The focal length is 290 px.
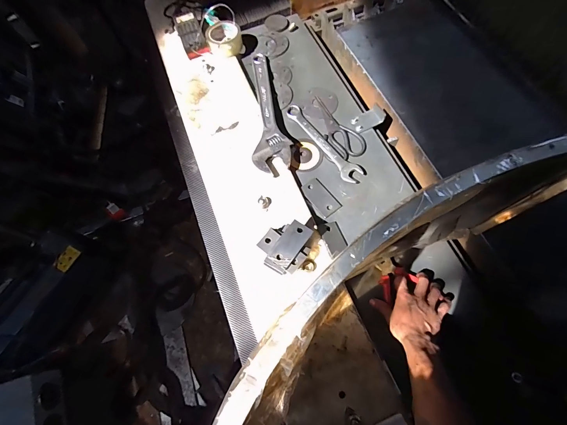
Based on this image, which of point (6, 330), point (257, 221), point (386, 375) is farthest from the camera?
point (6, 330)

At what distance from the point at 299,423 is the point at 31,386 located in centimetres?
101.6

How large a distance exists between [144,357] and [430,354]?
1310 mm

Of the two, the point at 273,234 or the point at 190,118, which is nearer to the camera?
the point at 273,234

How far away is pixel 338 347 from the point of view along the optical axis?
1.829 feet

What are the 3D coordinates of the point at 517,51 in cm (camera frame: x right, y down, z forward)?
(50.7, -34.8, 61.9)

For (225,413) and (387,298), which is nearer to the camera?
(225,413)

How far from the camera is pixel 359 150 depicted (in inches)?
28.95

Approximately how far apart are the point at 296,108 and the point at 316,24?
1.267 ft

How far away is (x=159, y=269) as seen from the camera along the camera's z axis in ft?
4.732

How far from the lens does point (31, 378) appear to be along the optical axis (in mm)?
976

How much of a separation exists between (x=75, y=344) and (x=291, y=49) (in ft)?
4.874

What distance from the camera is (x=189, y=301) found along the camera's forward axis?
1386 mm

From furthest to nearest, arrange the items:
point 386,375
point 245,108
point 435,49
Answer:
point 435,49
point 245,108
point 386,375

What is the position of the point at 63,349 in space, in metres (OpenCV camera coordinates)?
(-0.949, 0.588, 1.233)

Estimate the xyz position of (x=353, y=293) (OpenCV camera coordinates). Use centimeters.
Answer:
(15.0, 17.2, 61.1)

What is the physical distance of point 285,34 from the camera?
0.897 m

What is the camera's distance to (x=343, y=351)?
1.819 feet

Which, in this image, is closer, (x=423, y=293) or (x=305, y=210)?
(x=423, y=293)

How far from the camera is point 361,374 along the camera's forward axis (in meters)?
0.535

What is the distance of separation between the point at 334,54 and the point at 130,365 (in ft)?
5.026

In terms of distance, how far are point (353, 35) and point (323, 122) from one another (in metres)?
0.307

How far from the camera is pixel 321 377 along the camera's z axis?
0.540 m
